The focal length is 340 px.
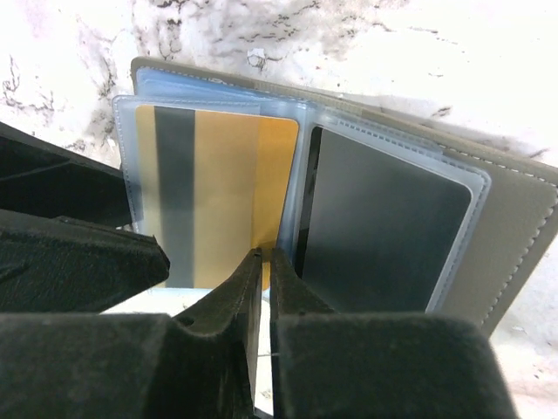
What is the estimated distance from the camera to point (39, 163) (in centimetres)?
10.9

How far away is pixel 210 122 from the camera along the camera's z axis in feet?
0.37

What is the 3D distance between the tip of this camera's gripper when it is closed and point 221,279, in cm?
2.4

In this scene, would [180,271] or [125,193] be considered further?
[180,271]

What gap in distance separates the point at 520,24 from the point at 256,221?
3.95 inches

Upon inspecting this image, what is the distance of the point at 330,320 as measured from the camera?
33 mm

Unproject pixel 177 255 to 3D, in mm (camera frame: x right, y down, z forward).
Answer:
(-44, 18, 143)

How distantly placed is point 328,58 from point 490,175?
0.200 feet

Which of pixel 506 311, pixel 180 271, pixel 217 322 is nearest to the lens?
pixel 217 322

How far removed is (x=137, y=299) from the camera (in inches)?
9.47

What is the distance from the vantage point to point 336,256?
0.13 metres

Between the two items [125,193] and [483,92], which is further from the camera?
[125,193]

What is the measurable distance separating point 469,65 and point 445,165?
0.03 meters

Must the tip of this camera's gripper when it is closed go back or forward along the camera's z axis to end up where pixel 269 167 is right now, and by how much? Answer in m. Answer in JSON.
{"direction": "back", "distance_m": 0.026}

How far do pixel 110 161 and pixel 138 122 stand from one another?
0.296 feet

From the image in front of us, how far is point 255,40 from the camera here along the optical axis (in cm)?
11.9

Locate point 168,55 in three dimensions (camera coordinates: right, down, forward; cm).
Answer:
(-4.6, -6.4, 13.9)

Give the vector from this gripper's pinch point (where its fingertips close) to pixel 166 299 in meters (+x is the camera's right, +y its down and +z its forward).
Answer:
(-0.069, 0.038, 0.073)

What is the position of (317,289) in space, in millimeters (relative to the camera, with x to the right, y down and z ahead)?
(15, 32, 141)

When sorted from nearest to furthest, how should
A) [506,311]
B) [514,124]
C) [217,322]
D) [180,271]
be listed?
[217,322], [514,124], [506,311], [180,271]

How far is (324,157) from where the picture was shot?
0.384 feet

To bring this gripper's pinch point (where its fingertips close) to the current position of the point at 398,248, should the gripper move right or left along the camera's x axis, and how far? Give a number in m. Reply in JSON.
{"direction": "right", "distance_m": 0.045}

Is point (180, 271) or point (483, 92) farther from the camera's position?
point (180, 271)

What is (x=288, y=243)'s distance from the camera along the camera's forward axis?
140 mm

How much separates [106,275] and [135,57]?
101mm

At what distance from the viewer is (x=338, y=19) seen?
10.4cm

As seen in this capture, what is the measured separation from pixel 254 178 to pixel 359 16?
0.06 meters
